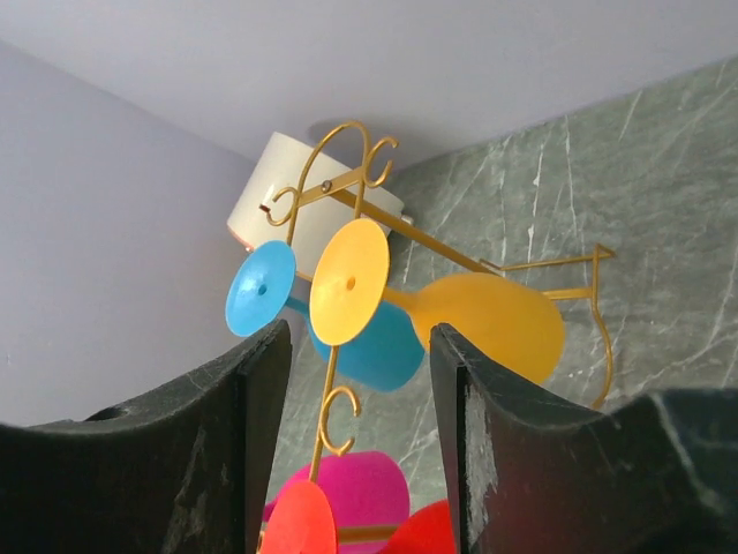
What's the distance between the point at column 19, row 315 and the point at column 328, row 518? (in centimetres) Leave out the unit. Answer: 68.6
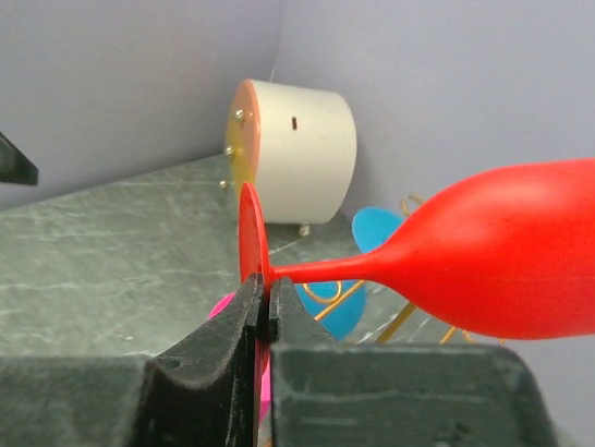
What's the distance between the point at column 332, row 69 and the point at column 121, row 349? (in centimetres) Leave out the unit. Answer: 60.5
